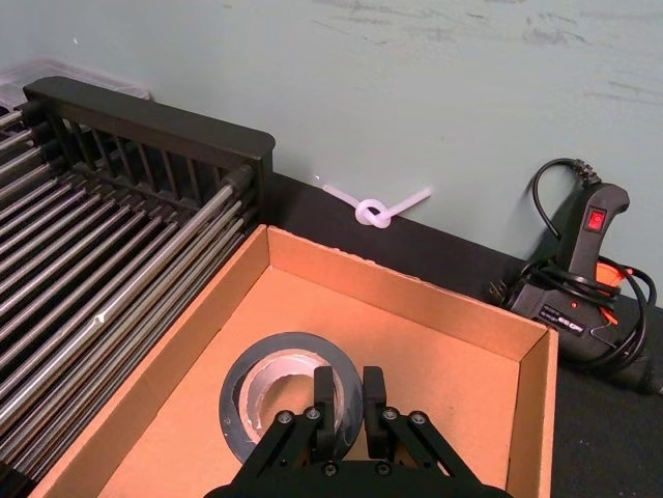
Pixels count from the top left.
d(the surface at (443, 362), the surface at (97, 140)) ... 31.1 centimeters
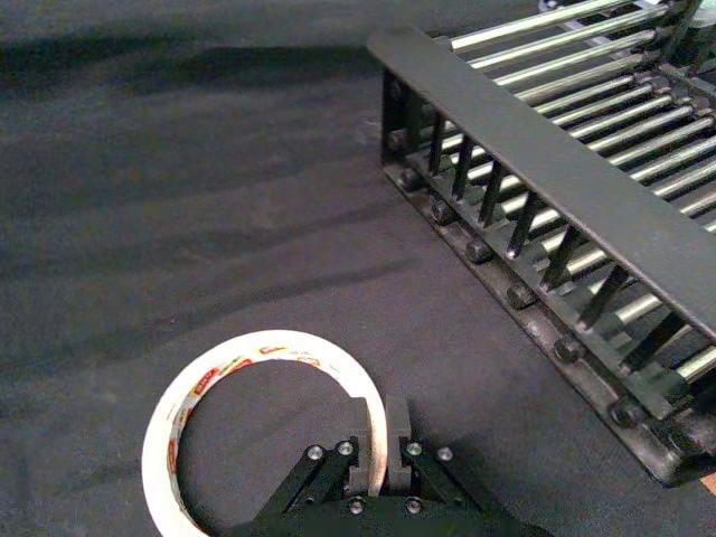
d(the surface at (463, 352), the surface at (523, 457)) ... 4.8 centimeters
